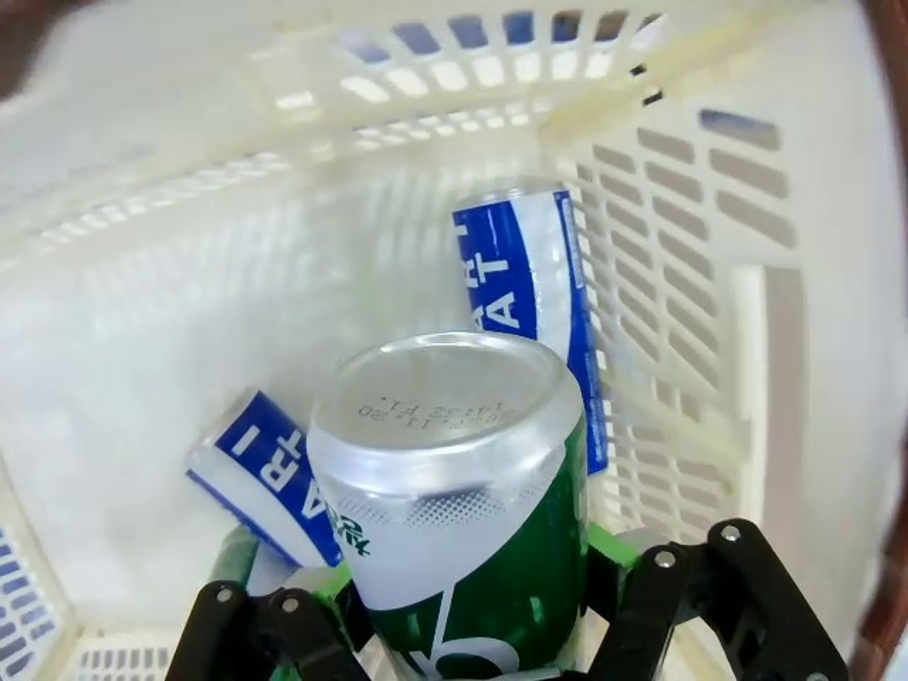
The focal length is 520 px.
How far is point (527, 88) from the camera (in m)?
0.154
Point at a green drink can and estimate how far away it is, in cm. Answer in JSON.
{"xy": [454, 497], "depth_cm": 8.1}
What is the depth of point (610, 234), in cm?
20.0
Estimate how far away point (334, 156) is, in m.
0.224
